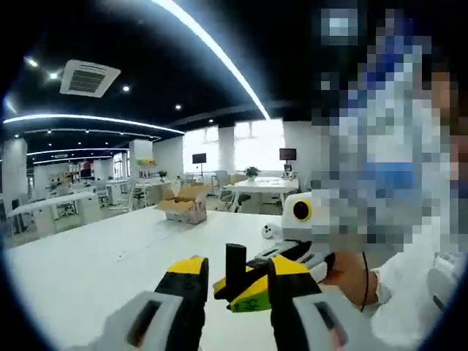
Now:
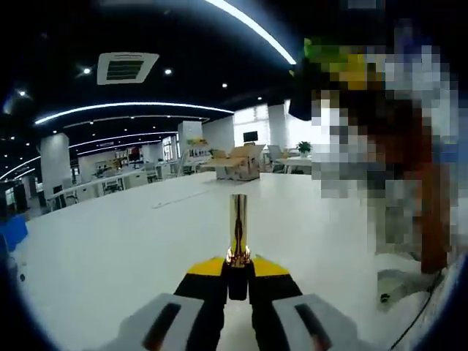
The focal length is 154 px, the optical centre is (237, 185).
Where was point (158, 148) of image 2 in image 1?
[109, 164]
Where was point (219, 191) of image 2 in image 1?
[170, 239]
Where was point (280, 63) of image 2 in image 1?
[234, 87]
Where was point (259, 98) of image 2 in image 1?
[211, 120]
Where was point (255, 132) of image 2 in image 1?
[204, 154]
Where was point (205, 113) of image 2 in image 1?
[156, 132]
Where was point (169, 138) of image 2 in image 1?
[120, 155]
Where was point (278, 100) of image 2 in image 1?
[229, 123]
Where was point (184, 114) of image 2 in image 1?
[137, 132]
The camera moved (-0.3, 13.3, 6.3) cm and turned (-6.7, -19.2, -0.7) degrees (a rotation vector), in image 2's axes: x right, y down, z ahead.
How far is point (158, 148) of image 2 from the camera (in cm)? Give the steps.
Match in image 1: (109, 164)
Lens distortion: too large to triangulate
Depth by eye ≈ 560.3 cm
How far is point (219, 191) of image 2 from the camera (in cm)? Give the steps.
Match in image 1: (170, 239)
Lens distortion: too large to triangulate
Depth by eye ≈ 62.1 cm
